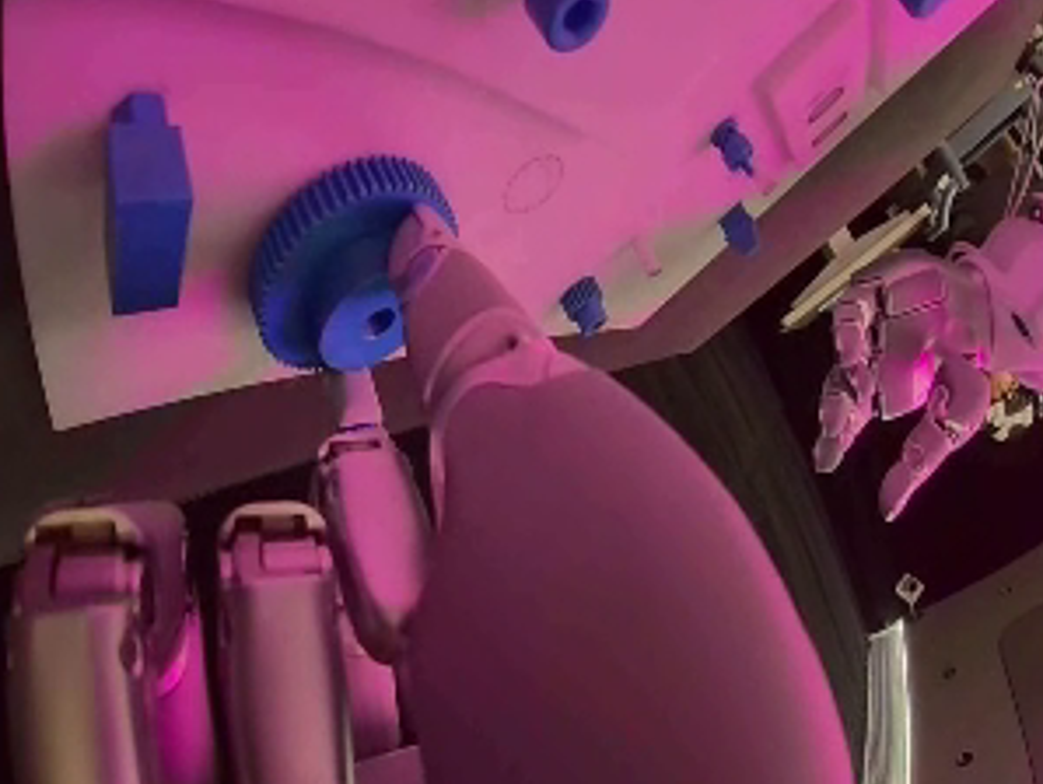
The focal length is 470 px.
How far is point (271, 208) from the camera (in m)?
0.107
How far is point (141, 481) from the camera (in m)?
0.179
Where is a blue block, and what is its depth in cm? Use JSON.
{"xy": [148, 197], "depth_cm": 5.9}
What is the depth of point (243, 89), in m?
0.076
